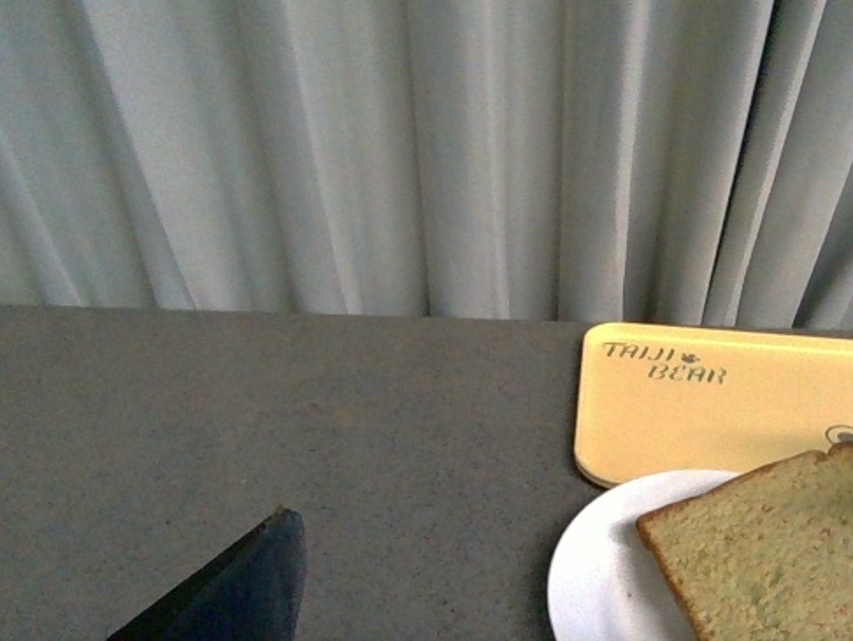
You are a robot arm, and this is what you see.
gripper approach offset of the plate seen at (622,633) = 17.5 centimeters
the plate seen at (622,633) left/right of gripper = Right
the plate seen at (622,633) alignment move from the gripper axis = Right: 4.5 centimeters and down: 22.5 centimeters
